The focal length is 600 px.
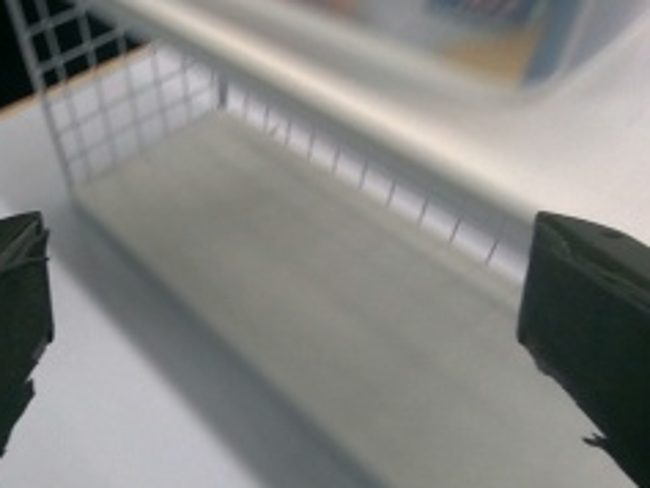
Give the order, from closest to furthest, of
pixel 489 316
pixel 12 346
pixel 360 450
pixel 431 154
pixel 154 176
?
pixel 12 346 → pixel 431 154 → pixel 360 450 → pixel 489 316 → pixel 154 176

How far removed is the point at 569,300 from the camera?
0.09 meters

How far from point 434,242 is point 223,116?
21.0cm

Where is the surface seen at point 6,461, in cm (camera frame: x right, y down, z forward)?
(-17.1, 11.8, 30.5)

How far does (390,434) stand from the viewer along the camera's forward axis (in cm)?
31.7

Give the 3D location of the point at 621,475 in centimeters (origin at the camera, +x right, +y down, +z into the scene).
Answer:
(13.7, 10.9, 31.1)

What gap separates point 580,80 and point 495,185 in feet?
0.20

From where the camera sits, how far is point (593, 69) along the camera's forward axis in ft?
0.67

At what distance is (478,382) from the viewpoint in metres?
0.34

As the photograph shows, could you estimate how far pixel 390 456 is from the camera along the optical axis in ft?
1.01

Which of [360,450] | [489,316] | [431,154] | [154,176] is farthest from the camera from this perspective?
[154,176]

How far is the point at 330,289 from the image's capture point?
14.93 inches

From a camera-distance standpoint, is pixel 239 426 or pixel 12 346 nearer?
pixel 12 346

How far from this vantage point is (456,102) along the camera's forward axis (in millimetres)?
189

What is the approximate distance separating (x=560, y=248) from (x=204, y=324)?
29.5 centimetres

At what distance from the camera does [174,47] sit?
0.22m

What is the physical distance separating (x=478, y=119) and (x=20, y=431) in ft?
0.95

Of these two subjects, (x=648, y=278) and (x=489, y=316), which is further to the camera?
(x=489, y=316)

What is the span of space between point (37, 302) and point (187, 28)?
0.540 ft

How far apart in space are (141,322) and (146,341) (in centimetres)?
1.5

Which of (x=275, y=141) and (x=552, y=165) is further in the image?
(x=275, y=141)

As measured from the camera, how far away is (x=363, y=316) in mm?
367

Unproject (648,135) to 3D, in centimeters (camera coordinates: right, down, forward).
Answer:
(9.1, -3.1, 18.4)
